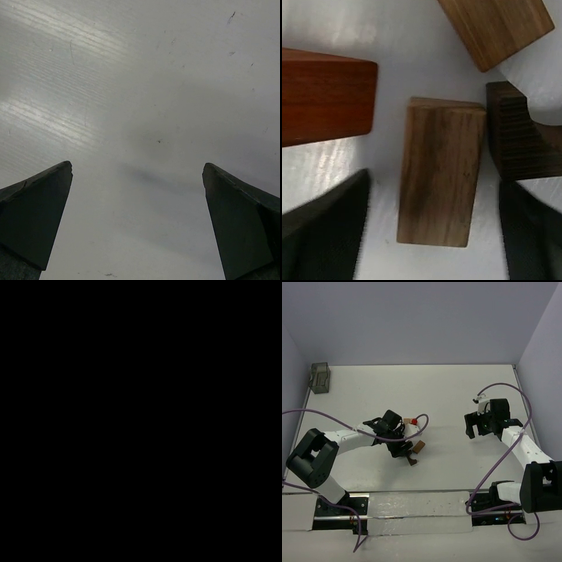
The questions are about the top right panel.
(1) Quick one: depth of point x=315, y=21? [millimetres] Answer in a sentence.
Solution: The distance between the lens and point x=315, y=21 is 133 millimetres.
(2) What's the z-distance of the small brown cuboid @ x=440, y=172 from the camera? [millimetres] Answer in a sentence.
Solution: The small brown cuboid @ x=440, y=172 has a depth from the camera of 135 millimetres.
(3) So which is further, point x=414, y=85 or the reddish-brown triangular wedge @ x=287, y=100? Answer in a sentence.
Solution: Comparing the reddish-brown triangular wedge @ x=287, y=100 and point x=414, y=85, the more distant object is point x=414, y=85.
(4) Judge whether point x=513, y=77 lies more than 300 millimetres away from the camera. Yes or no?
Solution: No
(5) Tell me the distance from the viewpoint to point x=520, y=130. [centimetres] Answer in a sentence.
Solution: Looking through the camera, point x=520, y=130 is about 11.4 centimetres away.
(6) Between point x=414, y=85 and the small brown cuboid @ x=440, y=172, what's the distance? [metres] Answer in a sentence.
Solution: The segment joining point x=414, y=85 and the small brown cuboid @ x=440, y=172 has a length of 0.035 metres.
